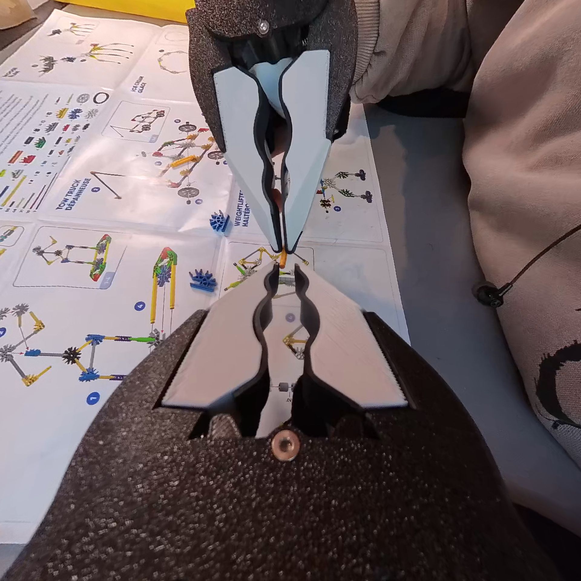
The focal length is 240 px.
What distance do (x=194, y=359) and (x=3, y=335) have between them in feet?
0.557

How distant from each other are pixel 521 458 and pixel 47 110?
501 mm

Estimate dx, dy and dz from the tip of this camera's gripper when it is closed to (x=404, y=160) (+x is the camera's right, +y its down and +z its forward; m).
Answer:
(0.125, -0.129, 0.115)

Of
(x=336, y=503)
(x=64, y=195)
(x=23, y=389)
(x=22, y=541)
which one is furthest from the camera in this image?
(x=64, y=195)

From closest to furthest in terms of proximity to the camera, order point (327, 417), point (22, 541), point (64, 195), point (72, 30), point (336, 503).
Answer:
point (336, 503) → point (327, 417) → point (22, 541) → point (64, 195) → point (72, 30)

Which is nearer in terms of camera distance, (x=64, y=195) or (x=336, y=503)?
(x=336, y=503)

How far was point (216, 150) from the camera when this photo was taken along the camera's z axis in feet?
0.820

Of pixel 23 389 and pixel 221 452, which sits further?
pixel 23 389

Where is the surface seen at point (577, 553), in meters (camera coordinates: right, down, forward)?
(0.139, 0.127, 0.118)

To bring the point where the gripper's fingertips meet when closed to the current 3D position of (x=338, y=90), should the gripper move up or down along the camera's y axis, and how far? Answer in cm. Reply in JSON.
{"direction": "up", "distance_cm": 8.8}

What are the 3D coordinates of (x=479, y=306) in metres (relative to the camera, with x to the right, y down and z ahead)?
(0.149, 0.013, 0.192)

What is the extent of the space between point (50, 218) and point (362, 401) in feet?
0.867

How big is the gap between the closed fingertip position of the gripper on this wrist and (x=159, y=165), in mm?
183

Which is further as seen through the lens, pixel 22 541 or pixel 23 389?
pixel 23 389

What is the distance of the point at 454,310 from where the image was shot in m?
0.189

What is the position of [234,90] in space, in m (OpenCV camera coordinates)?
(-0.031, -0.110, 0.134)

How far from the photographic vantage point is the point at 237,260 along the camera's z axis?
193 millimetres

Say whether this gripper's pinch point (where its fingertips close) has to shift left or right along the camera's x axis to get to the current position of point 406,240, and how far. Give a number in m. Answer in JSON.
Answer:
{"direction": "right", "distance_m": 0.103}

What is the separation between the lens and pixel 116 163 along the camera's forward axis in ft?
0.754

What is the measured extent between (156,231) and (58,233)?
7.2 cm

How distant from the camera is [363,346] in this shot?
0.265 ft

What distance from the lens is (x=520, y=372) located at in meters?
0.164

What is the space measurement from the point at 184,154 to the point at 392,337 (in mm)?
262

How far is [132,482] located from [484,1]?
0.412 metres

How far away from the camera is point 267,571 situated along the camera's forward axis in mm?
37

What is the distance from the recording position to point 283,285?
0.611 feet

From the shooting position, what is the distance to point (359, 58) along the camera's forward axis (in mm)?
221
